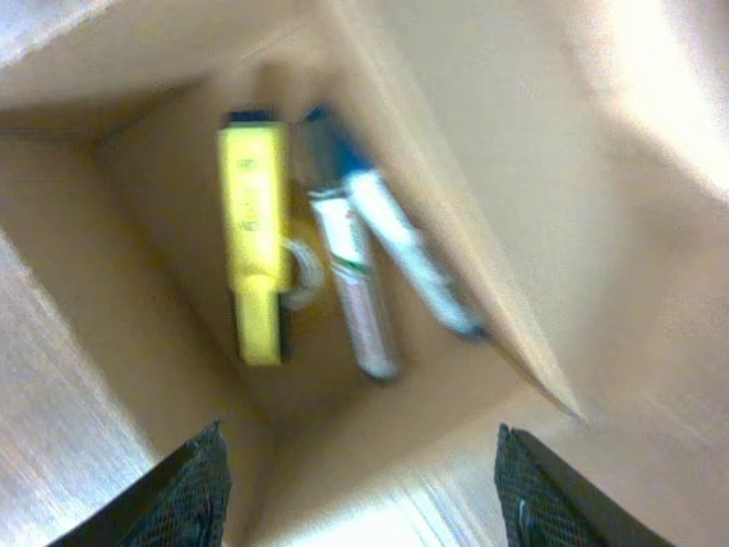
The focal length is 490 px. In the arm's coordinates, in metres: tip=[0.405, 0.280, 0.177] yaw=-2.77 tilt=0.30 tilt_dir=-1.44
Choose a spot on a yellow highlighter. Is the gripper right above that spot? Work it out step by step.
Yellow highlighter: pixel (254, 134)
Spot straight below the gripper: (344, 293)
Offset right in the image ≈ -0.042 m
Offset up in the image ≈ 0.080 m
Image right, in the arm's axes = (cos(yaw), sin(yaw)) = (cos(-2.77), sin(-2.77)) = (-0.932, -0.363)
Image up, in the arm's axes = (-sin(yaw), cos(yaw)) = (0.363, -0.932)
Move = offset right * image right + offset up * image up = -0.042 * (-0.932, -0.363) + 0.080 * (0.363, -0.932) = (0.068, -0.059) m
New position = tip + move = (0.405, 0.280) + (0.068, -0.059) = (0.473, 0.221) m
Length of the move = sqrt(0.068^2 + (-0.059)^2) = 0.090 m
Lined up (within 0.02 m)? 0.090 >= 0.02, so no
